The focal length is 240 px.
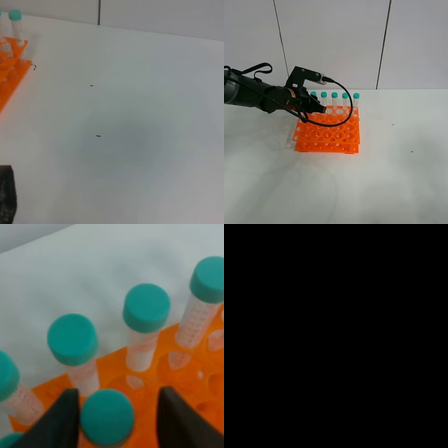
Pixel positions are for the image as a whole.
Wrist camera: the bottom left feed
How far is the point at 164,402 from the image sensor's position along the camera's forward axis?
104mm

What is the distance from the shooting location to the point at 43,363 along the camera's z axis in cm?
25.4

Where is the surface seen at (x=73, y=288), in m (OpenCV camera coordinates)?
(-0.051, -0.062, 0.306)

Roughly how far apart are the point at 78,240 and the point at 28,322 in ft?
0.508

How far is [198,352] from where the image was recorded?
20.1 cm

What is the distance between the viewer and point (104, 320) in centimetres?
27.7

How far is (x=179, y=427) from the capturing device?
0.289ft

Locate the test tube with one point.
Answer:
(106, 417)

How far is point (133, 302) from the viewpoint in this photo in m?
0.133

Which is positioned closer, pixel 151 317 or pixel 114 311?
pixel 151 317

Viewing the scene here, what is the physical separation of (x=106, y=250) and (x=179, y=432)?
11.73 inches

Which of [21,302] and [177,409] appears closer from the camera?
[177,409]

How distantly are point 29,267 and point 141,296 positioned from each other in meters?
0.249

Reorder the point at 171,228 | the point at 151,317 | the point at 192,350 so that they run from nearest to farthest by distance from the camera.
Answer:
the point at 151,317, the point at 192,350, the point at 171,228

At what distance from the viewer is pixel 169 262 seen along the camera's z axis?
0.317 m

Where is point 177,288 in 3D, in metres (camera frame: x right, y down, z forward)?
(0.081, -0.058, 0.293)

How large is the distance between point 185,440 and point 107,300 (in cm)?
22.6

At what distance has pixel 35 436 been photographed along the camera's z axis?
0.259ft
